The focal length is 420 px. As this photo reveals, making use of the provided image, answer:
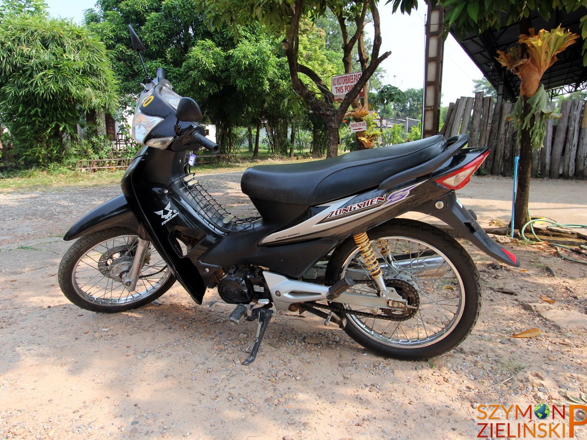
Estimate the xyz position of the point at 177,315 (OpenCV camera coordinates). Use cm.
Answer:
(-80, 66, 287)

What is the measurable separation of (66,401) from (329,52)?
20.2 metres

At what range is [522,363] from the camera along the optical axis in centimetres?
223

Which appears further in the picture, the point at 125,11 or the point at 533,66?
the point at 125,11

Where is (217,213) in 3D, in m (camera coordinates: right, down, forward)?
(-0.49, -0.04, 2.69)

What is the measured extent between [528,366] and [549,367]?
0.10 metres

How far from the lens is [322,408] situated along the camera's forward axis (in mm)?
1922

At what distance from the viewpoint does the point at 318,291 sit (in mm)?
2244

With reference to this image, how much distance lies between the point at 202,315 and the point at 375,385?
130 cm

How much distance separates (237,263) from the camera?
94.8 inches

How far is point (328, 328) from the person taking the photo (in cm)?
268

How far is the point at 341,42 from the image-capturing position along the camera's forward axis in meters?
32.0

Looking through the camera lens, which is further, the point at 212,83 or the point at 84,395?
the point at 212,83

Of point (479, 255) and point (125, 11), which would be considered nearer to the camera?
point (479, 255)

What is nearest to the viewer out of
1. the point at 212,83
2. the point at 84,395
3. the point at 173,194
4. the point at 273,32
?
the point at 84,395

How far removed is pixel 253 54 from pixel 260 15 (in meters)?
9.88

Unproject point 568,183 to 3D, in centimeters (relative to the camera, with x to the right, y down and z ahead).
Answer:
(573, -76, 879)

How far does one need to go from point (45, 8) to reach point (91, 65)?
154 inches

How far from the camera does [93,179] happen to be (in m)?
11.1

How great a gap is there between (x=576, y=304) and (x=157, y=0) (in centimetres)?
1607

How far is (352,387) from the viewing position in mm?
2077

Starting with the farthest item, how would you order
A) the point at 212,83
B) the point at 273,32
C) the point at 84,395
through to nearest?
the point at 212,83 → the point at 273,32 → the point at 84,395

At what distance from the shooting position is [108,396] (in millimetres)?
1988
